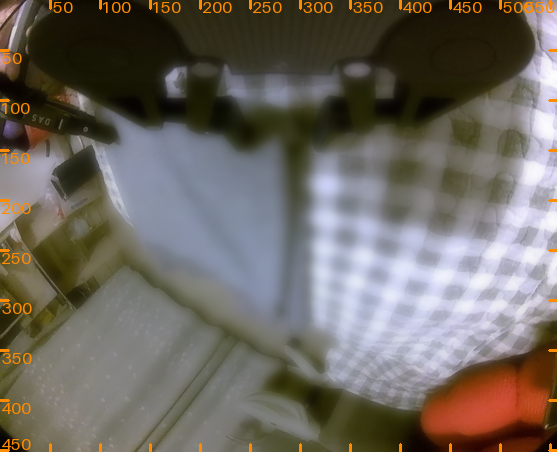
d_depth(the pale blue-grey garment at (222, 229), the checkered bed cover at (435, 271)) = 0.06 metres
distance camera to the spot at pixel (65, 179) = 1.09 metres
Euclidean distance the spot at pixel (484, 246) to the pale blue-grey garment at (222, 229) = 0.21 metres
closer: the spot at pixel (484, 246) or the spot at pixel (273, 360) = the spot at pixel (484, 246)
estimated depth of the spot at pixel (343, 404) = 0.44 metres
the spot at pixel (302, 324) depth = 0.29 metres
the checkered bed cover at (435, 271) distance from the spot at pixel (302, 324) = 0.17 metres
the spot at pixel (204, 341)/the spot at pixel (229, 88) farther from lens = the spot at pixel (204, 341)
